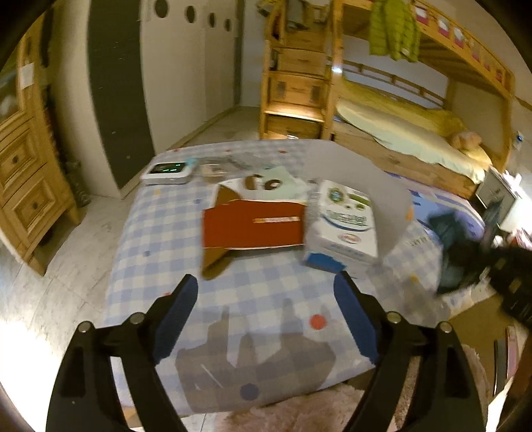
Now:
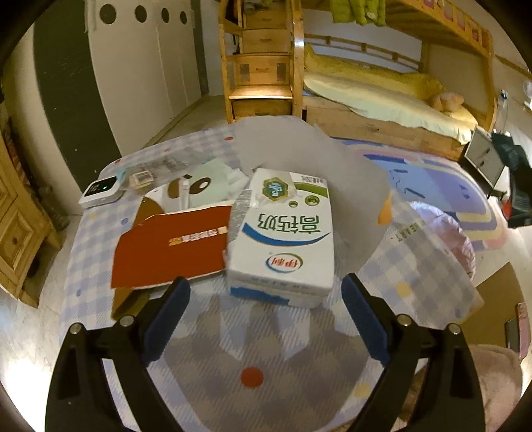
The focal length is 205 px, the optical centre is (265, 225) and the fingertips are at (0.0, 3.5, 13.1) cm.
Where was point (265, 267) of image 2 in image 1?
[338, 239]
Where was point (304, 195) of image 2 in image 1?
[354, 203]
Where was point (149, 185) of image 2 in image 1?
[221, 176]
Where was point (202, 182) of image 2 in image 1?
[273, 183]
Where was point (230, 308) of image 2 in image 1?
[301, 272]
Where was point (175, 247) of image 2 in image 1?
[259, 224]
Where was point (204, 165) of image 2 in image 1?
[270, 170]
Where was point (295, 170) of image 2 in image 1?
[348, 185]
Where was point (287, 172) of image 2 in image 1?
[343, 186]
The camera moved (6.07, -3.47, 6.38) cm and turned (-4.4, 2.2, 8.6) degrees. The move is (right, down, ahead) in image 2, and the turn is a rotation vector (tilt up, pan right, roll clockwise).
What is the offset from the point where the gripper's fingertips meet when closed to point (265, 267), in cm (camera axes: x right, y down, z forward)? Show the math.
Match in image 1: (338, 239)
Lens distortion: too large to triangulate
Depth by eye: about 11.6 cm
Right of the camera = (x - centre x) * depth / focal length = (265 - 265) * 11.6 / 205 = 0.0 cm
Down from the camera = (y - centre y) * depth / focal length = (267 - 225) * 11.6 / 205 = 2.4 cm
From the fingertips = (right, down, depth) - fingertips = (0.0, 2.4, 11.6) - (0.0, 3.5, 13.1) = (0.0, -1.1, -1.5) cm
Would closing now pinch that exact spot? maybe
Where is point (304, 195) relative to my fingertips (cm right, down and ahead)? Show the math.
Match in image 1: (354, 203)
Lens distortion: too large to triangulate
Depth by eye: about 16.5 cm
Right of the camera = (x - centre x) * depth / focal length = (304 - 265) * 16.5 / 205 = 3.1 cm
Down from the camera = (y - centre y) * depth / focal length = (195 - 225) * 16.5 / 205 = -2.4 cm
From the fingertips = (right, down, depth) - fingertips = (3.1, -2.4, 16.5) - (0.0, 3.5, 13.1) = (3.1, -5.9, 3.4) cm
Would closing now pinch that exact spot? no
